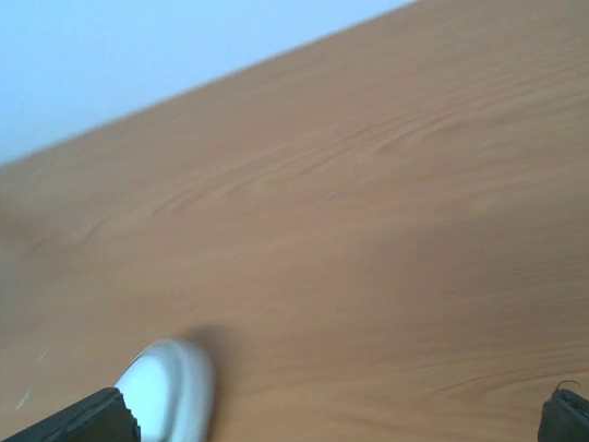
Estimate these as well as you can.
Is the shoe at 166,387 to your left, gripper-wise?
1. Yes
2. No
1
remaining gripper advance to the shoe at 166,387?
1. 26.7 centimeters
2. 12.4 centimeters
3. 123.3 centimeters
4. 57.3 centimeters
2
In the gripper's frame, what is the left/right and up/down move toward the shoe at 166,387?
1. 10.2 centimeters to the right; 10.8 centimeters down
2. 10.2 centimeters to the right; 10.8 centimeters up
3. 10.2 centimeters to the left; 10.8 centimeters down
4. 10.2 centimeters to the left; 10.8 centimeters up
3
